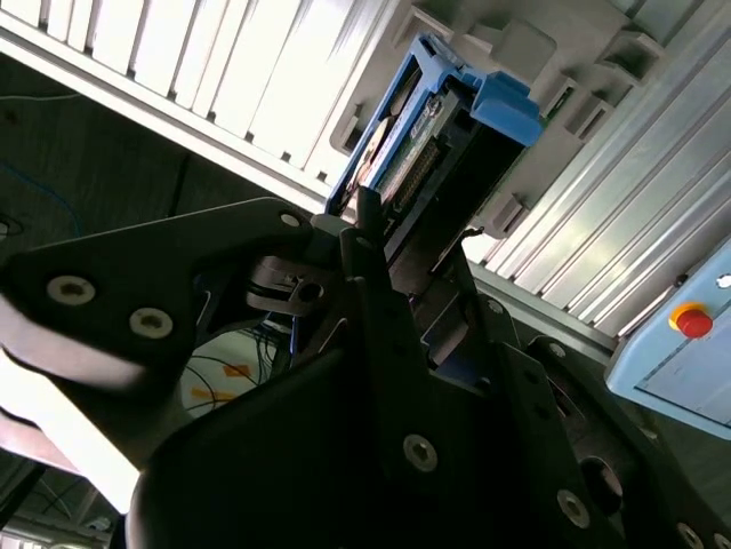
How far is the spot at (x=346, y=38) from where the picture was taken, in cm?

38.7

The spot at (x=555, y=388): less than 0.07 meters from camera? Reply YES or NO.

NO

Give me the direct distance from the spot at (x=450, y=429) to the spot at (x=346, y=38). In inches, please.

15.1

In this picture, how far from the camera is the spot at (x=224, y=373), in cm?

152.0

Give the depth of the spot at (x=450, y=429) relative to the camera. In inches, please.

3.2

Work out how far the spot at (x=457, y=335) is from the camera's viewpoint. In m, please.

0.123

